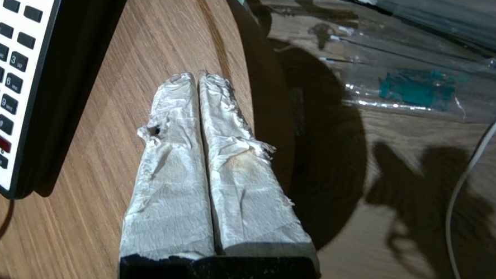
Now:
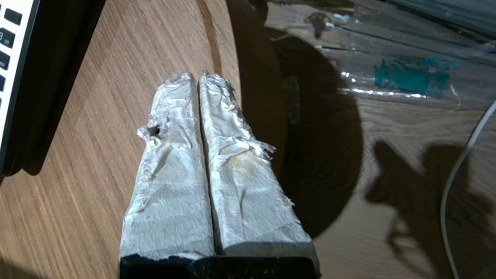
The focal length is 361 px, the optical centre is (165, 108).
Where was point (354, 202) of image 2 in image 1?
[358, 214]
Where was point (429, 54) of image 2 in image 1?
[434, 68]
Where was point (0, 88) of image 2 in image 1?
[12, 111]
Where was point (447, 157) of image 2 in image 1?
[452, 171]
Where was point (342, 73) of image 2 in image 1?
[346, 85]
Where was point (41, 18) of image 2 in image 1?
[55, 40]
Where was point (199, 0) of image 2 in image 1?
[211, 26]
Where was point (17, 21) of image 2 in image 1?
[30, 44]
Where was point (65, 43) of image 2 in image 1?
[76, 67]
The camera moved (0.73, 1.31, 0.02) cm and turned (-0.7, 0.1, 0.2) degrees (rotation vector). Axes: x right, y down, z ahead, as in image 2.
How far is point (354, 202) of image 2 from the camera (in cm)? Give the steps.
In image 1: (358, 214)
Lens distortion: small
Without the rotation = (358, 214) rotated by (0.7, -0.1, -0.2) degrees = (357, 208)
Parallax in y = 208 - 202 = 6 px, too small to triangulate
Estimated depth ~ 70.8 cm
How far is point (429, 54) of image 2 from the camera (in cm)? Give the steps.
In image 1: (434, 68)
Lens distortion: small
Without the rotation = (434, 68) rotated by (0.7, -0.1, -0.2) degrees = (433, 63)
Parallax in y = 63 - 54 = 9 px, too small to triangulate
Estimated depth ~ 55.3 cm
